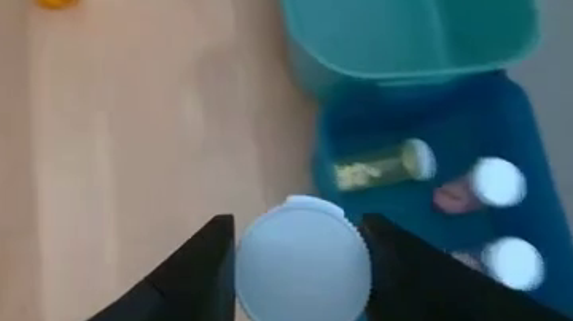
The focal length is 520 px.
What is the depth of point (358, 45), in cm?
36.4
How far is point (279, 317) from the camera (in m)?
0.096
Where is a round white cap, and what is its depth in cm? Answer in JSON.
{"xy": [303, 277], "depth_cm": 9.7}
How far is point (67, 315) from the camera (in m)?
0.299
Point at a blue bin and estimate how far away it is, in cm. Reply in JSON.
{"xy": [473, 119], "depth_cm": 33.6}
